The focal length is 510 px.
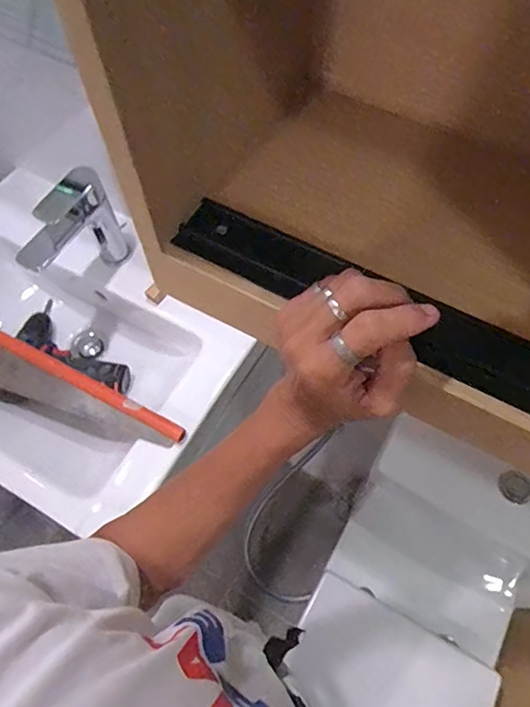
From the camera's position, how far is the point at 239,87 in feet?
1.109

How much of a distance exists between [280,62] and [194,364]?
1.534ft

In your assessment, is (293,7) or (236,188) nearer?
(293,7)

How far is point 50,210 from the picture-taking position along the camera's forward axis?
0.681 m

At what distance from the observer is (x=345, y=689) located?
90.6 cm

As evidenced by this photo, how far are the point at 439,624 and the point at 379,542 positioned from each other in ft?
0.657

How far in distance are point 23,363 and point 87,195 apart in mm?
253

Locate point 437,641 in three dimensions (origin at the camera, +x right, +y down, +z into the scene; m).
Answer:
(0.320, 0.533, 0.912)

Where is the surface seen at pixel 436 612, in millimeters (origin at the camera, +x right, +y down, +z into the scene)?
(338, 510, 971)

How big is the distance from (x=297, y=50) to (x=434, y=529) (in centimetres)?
87.0

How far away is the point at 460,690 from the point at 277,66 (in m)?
1.001

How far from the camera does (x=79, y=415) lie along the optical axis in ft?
2.400

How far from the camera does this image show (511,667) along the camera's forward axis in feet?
3.118

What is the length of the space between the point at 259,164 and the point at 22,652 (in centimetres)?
33.2

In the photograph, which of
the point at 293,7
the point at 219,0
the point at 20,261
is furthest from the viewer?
the point at 20,261

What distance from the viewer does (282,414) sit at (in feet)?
1.158

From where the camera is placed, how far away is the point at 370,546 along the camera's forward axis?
0.984m

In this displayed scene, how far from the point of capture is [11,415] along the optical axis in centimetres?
76.7

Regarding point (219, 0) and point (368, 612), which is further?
point (368, 612)

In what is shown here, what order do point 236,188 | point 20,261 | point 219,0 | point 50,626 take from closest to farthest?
1. point 50,626
2. point 219,0
3. point 236,188
4. point 20,261

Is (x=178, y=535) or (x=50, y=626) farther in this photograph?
(x=178, y=535)

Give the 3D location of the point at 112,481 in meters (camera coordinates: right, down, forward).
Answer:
(-0.202, 0.172, 0.681)

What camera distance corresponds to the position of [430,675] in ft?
2.899
